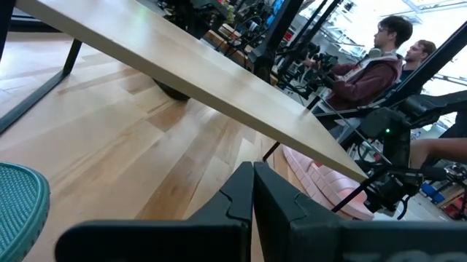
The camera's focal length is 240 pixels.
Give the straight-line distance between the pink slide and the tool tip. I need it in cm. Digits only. 42.9
